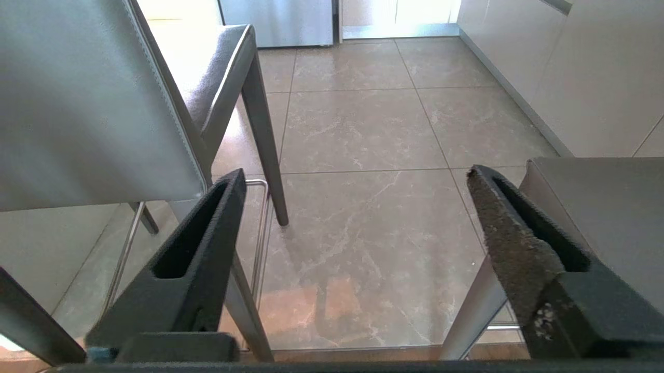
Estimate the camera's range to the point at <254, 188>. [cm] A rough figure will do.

110 cm

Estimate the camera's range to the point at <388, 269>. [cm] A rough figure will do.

86 cm

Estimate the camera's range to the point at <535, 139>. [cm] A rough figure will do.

124 cm

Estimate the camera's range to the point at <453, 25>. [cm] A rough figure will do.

194 cm

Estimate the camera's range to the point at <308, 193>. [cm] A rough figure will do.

107 cm

